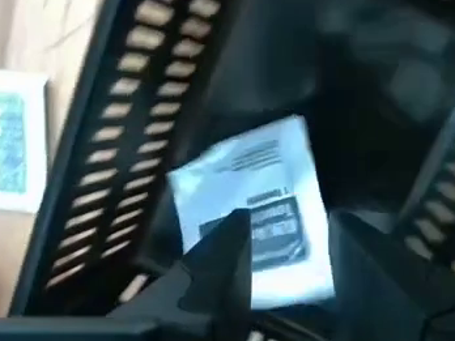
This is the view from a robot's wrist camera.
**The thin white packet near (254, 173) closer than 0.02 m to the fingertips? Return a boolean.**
false

